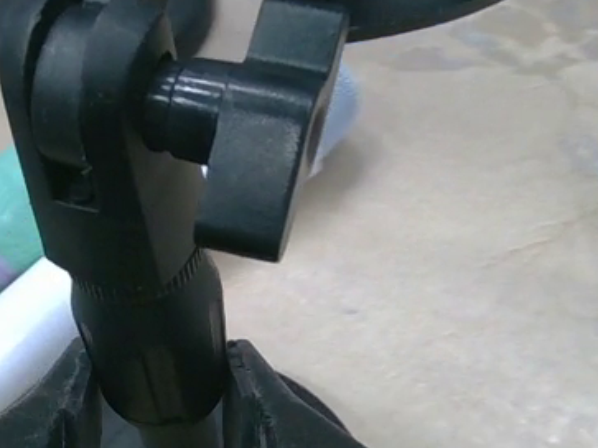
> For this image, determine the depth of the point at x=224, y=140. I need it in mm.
79 millimetres
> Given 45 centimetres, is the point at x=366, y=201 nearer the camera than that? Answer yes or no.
Yes
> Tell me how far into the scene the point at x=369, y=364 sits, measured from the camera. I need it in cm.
25.2 centimetres
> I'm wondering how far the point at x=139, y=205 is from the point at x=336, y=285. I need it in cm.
18.2 centimetres
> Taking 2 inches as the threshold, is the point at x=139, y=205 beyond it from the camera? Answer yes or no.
Yes
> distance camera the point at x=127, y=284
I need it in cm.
10.2 centimetres
